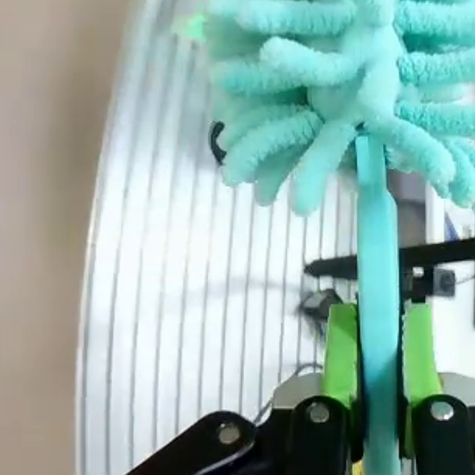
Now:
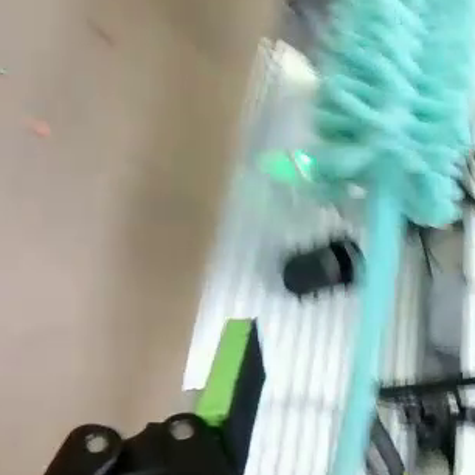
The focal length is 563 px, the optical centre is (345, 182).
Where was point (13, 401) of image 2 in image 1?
out of view
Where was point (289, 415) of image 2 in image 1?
[231, 298]
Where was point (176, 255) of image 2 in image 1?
[59, 138]
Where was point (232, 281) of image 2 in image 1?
[152, 156]
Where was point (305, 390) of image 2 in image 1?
[247, 270]
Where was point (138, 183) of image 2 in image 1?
[10, 63]
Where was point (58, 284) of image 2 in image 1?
out of view
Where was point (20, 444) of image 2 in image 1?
out of view
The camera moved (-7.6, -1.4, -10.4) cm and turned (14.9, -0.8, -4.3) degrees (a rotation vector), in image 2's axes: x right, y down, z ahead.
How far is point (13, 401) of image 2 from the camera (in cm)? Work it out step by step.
Same point in image 1: out of view, so can't triangulate
Estimated depth: about 40.6 cm
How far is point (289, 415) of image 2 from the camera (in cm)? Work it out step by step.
Same point in image 1: (231, 298)
Lens distortion: too large to triangulate
Estimated depth: about 76.2 cm
